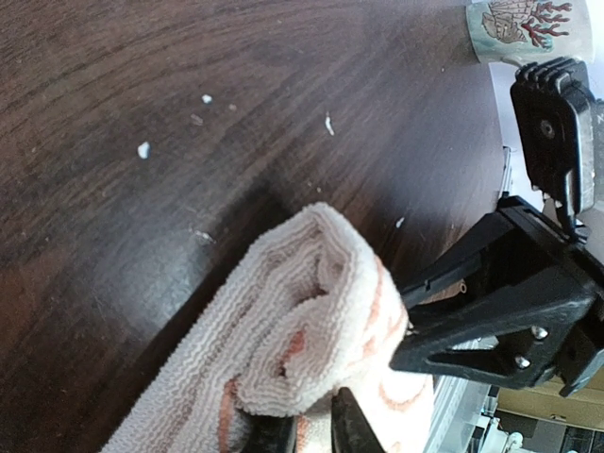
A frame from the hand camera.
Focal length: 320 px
Vertical offset of the towel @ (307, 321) w.r.t. gripper axis, tool frame. I need it in cm. up by 4
Vertical offset of the patterned mug w.r.t. gripper axis, tool frame. I need it in cm. up by 18
Where's the patterned mug relative to the claw, left or right? right
In the direction the gripper is pointing, how far off is the patterned mug in cm? 24
